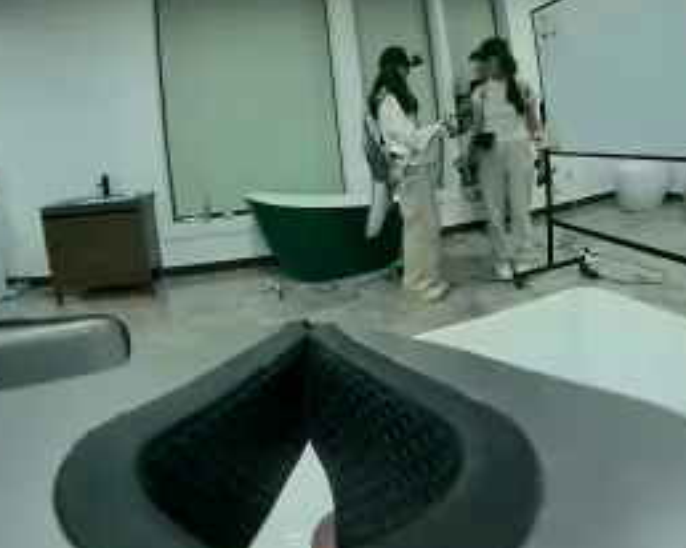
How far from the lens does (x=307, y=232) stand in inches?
138.01

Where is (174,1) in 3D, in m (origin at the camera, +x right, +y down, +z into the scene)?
(-1.740, -2.662, 3.184)

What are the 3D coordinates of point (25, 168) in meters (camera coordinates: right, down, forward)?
(-3.320, -0.849, 3.406)

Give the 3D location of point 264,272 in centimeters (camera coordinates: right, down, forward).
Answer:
(-76.8, 0.4, 404.5)

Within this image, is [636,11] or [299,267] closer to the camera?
[636,11]

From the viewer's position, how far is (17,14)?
9.238 feet

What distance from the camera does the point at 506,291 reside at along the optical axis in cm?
298.4

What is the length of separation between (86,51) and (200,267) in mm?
2569

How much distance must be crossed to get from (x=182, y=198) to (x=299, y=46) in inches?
79.53

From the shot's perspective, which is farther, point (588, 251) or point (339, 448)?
point (588, 251)

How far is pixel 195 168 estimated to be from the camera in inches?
151.45

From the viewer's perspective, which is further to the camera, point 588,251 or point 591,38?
point 588,251

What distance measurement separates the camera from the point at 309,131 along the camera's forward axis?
12.983ft

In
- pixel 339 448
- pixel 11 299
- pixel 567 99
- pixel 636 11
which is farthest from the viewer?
pixel 11 299

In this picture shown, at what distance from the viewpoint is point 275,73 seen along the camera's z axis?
12.044 feet

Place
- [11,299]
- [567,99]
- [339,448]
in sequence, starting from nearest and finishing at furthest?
[339,448]
[567,99]
[11,299]

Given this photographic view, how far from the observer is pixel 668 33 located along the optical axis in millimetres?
1571

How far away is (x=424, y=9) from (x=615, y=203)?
3.210 metres

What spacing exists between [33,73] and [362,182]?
373.9 cm

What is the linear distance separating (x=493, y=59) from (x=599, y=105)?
2.957 feet

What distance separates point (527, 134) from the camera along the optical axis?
9.252 feet

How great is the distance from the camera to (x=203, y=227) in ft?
13.191

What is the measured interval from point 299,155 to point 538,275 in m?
2.505
